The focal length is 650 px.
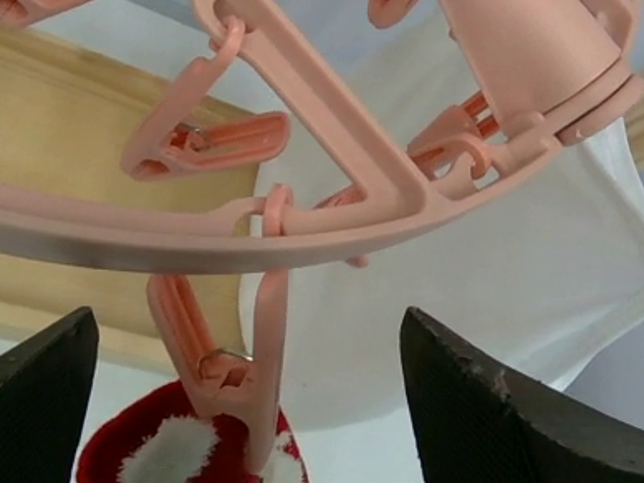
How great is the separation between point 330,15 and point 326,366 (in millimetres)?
401

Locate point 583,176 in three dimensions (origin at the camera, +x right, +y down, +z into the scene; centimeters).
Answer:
(11.1, -2.8, 28.6)

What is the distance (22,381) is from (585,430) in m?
0.080

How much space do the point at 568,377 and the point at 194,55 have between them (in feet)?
1.555

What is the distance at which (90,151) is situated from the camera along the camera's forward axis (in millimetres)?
538

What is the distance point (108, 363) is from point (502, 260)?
1.069 feet

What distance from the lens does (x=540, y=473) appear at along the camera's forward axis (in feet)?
0.263

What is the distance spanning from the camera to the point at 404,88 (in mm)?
417

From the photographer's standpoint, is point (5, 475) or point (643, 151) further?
point (643, 151)

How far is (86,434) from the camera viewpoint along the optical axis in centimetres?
47.6

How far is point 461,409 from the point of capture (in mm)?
109

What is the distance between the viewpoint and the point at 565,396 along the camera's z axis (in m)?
0.097

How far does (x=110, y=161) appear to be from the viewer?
54.5cm

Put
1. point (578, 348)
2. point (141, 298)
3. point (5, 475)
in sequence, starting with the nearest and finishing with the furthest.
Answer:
1. point (5, 475)
2. point (578, 348)
3. point (141, 298)

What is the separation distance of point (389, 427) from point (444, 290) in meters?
0.315

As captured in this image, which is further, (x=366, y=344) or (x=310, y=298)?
(x=310, y=298)

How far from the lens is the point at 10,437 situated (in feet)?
0.305

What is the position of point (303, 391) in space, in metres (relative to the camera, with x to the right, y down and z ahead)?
(-0.012, 0.095, 0.415)

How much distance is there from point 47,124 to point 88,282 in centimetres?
13.9

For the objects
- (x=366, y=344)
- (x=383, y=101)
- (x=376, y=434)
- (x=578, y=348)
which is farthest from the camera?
(x=376, y=434)

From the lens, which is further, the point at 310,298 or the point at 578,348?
the point at 310,298

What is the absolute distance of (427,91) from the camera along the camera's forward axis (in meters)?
0.398

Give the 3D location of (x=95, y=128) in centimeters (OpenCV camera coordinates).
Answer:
(-19.7, -9.9, 54.6)
